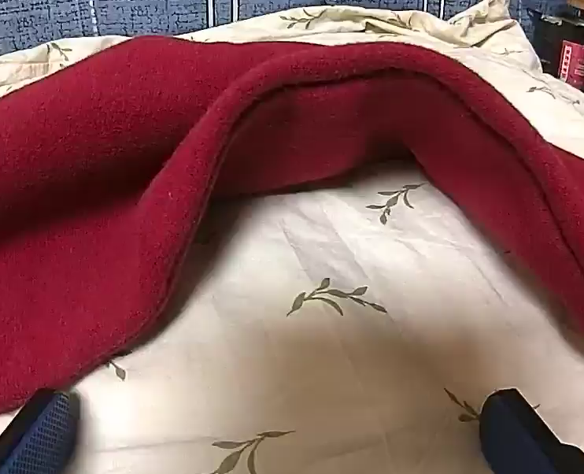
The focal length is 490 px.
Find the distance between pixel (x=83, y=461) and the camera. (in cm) about 9.0 cm
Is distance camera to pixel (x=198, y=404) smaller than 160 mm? yep
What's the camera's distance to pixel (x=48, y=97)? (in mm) about 112 mm
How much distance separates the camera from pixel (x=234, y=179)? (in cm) about 13.4 cm
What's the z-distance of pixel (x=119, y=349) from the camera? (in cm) about 10.9 cm
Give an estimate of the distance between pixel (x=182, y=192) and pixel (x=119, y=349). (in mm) about 41 mm
